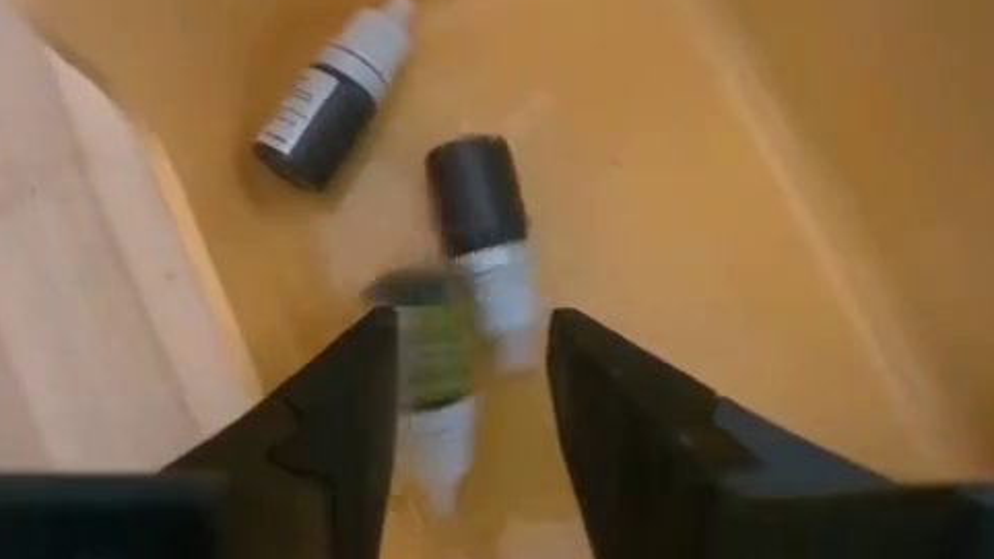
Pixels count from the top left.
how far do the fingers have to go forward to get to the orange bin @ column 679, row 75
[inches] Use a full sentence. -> The orange bin @ column 679, row 75 lies ahead of the gripper tips, along the gripper axis, by 3 in.
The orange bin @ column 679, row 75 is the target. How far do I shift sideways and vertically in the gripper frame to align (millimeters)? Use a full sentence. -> In the gripper's frame, pointing the fingers straight at the orange bin @ column 679, row 75 calls for a shift of 54 mm right and 36 mm up.
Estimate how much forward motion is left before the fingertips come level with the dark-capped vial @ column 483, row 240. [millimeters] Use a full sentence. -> The remaining forward travel before the fingers are even with the dark-capped vial @ column 483, row 240 is 37 mm.
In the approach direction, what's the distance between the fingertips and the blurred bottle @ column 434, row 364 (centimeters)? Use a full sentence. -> Along where the gripper points, the separation between its tips and the blurred bottle @ column 434, row 364 is 2 cm.
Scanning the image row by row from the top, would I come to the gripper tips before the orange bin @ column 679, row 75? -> No.
